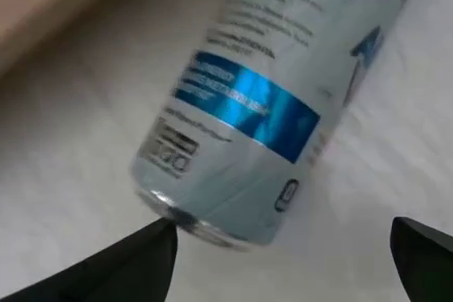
Is the pointing axis of your fingers within 0.02 m of the can? (yes/no)
Answer:
no
